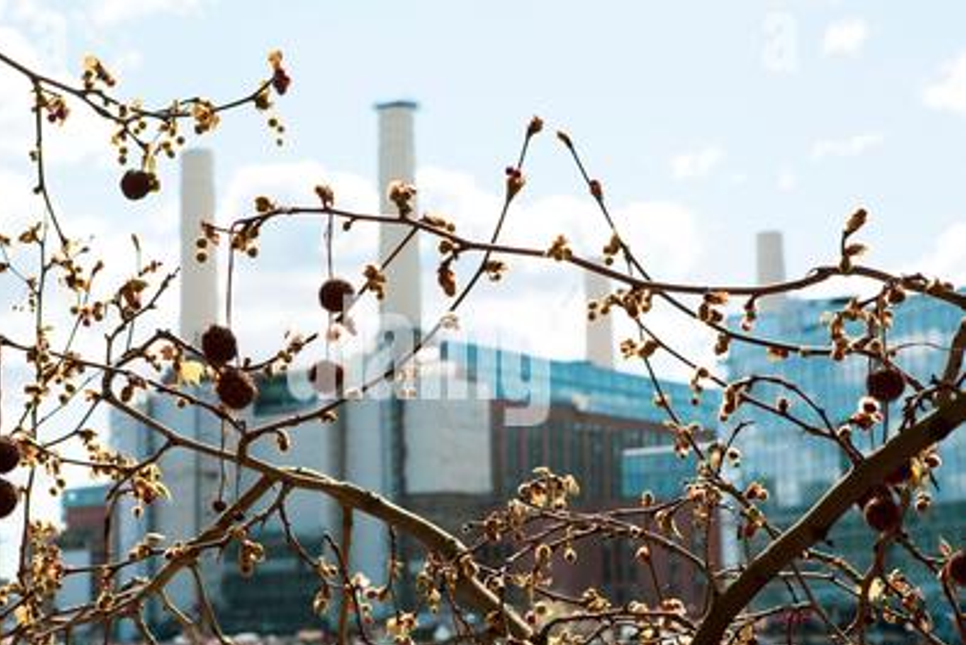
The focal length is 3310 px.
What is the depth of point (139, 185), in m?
2.467
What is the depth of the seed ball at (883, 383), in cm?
226.9
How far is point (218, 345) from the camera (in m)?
2.270
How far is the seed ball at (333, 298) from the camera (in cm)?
236.9
